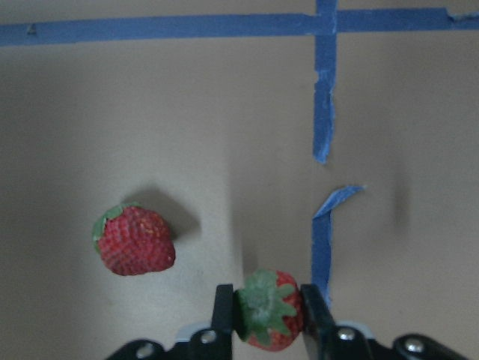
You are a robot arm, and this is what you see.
Does the red strawberry near (132, 240) fit in 7 centimeters of space side to side? Write 1 for yes and 0 for no.
Answer: 1
How far into the scene is the red strawberry near (132, 240), counting from the camera? A rough figure will do.
Answer: about 15 centimeters
